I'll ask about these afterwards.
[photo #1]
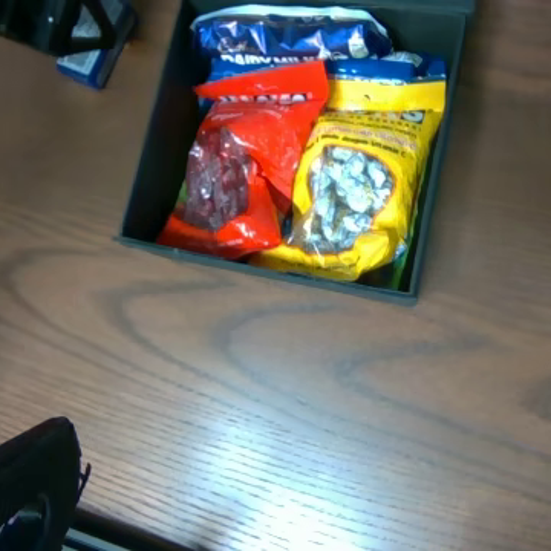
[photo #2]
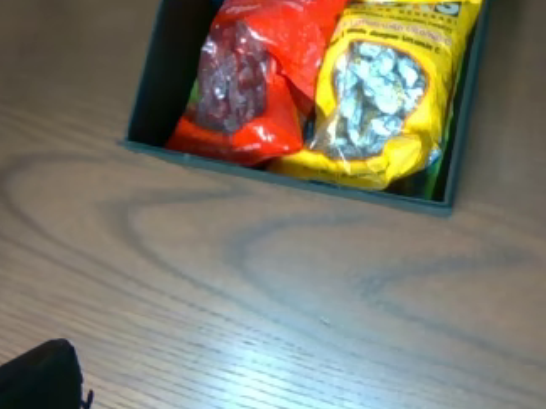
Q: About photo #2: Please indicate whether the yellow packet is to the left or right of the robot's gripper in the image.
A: Right.
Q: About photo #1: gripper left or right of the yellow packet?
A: Left.
